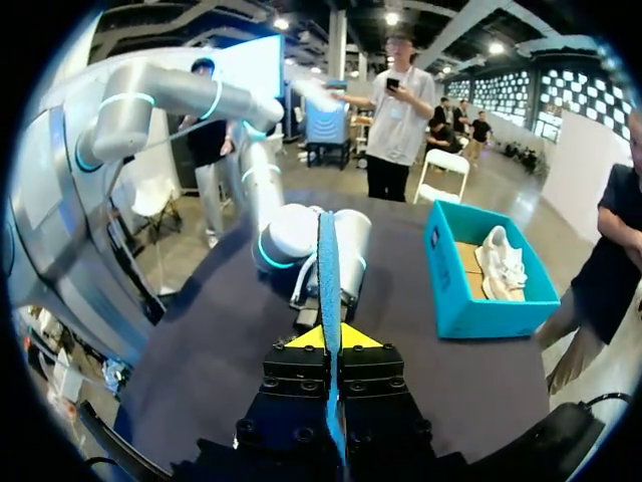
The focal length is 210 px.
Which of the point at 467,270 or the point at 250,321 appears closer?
the point at 250,321

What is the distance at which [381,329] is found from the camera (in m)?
0.405

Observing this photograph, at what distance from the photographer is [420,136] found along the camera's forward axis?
1.249 meters

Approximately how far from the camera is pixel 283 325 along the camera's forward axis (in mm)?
407

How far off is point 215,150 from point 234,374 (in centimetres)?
173.1

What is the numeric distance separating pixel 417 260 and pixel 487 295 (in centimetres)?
22.7

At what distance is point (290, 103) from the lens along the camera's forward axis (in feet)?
13.207

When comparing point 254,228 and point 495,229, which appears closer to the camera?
point 254,228

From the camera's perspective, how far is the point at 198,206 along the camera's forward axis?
7.695 ft

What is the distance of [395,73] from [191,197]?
3032mm

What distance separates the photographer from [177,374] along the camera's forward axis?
28.2 cm

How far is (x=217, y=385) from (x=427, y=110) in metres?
1.619

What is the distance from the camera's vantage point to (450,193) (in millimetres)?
2906

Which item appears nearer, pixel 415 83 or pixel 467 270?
pixel 467 270

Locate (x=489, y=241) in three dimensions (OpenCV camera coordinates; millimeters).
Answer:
(452, -16, 500)

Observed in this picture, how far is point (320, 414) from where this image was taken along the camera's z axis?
55 millimetres

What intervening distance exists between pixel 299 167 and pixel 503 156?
6703mm

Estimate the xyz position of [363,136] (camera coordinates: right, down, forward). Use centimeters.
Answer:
(61.7, -239.5, 409.7)

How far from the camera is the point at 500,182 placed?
3.686 meters

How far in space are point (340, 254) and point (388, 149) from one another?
3.956 feet

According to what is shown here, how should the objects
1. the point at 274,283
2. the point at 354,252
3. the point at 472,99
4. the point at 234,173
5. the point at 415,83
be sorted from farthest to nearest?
the point at 472,99 → the point at 234,173 → the point at 415,83 → the point at 274,283 → the point at 354,252

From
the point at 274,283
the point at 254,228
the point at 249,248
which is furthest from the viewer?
the point at 249,248

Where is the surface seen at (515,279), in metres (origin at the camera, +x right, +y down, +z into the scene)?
(0.452, 0.082, 0.382)
